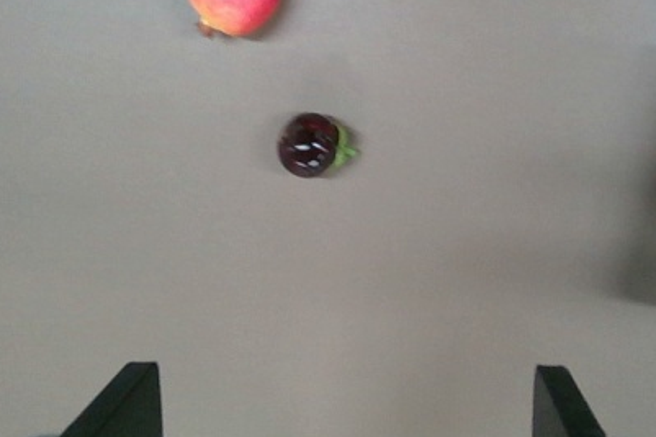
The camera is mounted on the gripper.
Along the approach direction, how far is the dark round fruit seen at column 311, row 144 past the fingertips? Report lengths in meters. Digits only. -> 0.423
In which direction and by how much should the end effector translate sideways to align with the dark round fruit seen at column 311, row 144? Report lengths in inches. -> left by 2.3
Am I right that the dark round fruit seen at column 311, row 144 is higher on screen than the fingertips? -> yes
